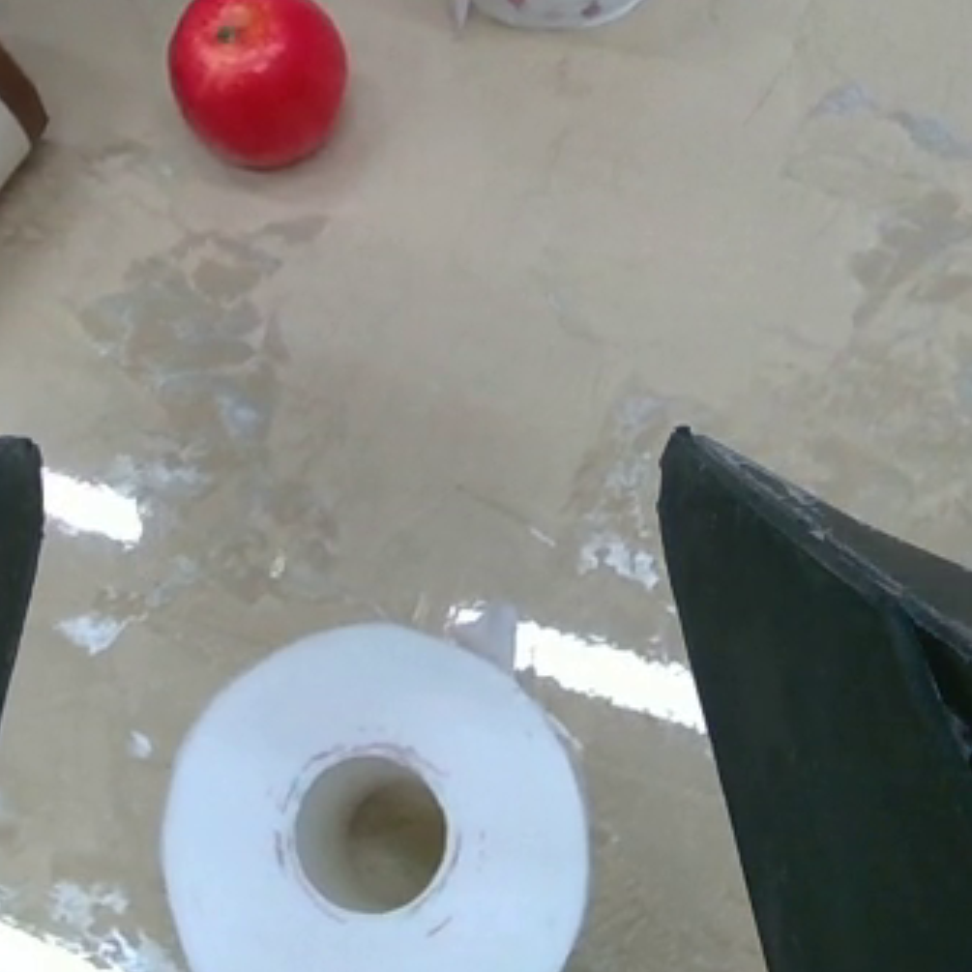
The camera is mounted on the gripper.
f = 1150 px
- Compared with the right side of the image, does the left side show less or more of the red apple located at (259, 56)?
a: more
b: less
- a
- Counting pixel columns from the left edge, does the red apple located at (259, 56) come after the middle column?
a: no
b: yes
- a
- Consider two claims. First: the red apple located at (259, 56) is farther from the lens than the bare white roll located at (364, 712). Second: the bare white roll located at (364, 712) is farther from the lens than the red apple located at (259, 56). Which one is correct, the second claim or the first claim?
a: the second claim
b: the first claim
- b
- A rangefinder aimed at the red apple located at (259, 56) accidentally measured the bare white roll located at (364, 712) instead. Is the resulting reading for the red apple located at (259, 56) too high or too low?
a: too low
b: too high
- a
